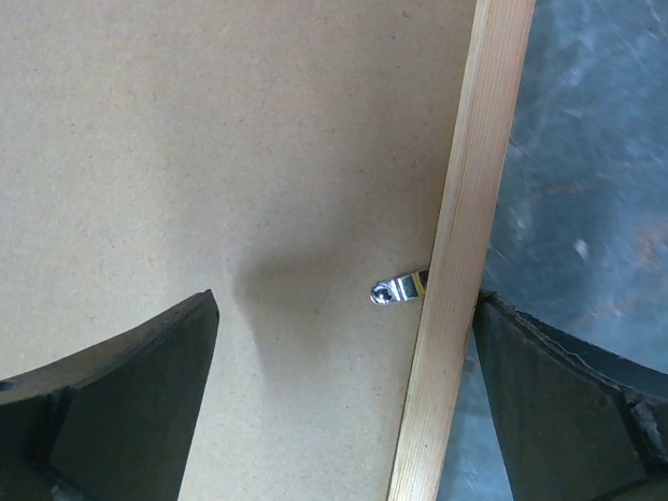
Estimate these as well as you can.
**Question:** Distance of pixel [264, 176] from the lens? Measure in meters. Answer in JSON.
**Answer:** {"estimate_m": 0.167}

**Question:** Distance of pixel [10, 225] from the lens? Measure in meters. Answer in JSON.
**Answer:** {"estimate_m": 0.202}

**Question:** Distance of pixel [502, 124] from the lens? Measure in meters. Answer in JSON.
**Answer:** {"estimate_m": 0.132}

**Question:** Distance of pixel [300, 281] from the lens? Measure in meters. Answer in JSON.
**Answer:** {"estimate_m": 0.169}

